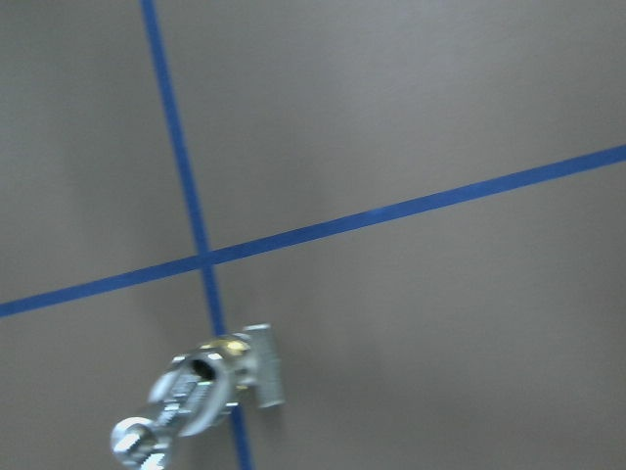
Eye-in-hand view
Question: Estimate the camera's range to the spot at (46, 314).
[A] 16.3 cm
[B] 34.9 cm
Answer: [B] 34.9 cm

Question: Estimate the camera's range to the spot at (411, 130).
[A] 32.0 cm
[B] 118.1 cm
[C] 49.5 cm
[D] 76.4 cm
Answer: [A] 32.0 cm

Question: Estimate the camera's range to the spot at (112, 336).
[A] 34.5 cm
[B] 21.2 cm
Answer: [A] 34.5 cm

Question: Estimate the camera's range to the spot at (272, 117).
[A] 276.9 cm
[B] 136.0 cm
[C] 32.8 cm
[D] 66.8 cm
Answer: [C] 32.8 cm

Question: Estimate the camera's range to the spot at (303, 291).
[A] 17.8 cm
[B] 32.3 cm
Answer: [B] 32.3 cm

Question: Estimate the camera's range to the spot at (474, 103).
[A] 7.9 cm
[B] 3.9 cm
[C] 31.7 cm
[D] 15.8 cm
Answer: [C] 31.7 cm

